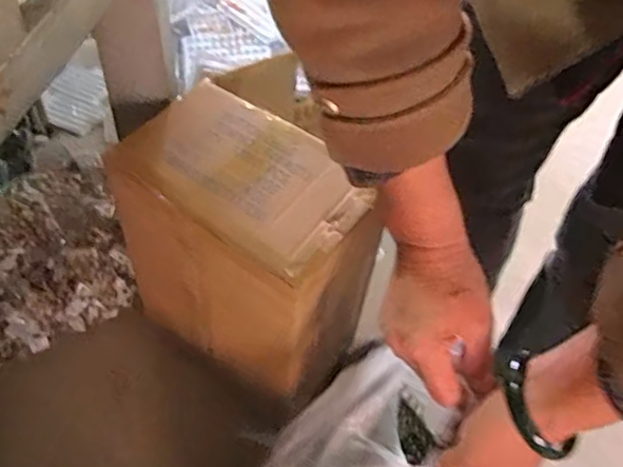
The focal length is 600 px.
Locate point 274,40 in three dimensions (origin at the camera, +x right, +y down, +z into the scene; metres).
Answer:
(-0.054, -0.279, 0.872)

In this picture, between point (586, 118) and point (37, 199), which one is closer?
point (586, 118)

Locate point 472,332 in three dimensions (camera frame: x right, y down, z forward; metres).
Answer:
(0.108, 0.067, 0.413)

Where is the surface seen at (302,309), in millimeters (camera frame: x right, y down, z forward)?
(-10, 76, 598)

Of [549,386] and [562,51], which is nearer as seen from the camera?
[549,386]

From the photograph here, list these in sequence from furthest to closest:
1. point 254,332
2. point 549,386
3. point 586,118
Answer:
point 254,332 → point 586,118 → point 549,386

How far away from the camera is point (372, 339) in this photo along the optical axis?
0.92 metres

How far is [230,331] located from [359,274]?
17.1cm

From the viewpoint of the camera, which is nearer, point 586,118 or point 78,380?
point 586,118

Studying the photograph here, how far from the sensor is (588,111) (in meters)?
0.57

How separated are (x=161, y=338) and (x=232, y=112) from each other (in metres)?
0.45

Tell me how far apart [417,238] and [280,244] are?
0.19 metres

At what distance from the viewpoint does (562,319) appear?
0.53m

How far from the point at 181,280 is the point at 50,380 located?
0.37 meters

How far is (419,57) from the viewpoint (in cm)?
35.4

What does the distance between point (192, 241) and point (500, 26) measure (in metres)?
0.35

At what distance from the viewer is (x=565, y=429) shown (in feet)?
1.22

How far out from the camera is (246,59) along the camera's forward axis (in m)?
0.85

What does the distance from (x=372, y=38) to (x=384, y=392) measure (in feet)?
1.03

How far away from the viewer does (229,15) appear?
91.7 centimetres

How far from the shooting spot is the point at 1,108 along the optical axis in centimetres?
40.2

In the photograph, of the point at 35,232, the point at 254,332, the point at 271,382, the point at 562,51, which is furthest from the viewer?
the point at 35,232

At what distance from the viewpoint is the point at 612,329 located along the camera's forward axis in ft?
1.08
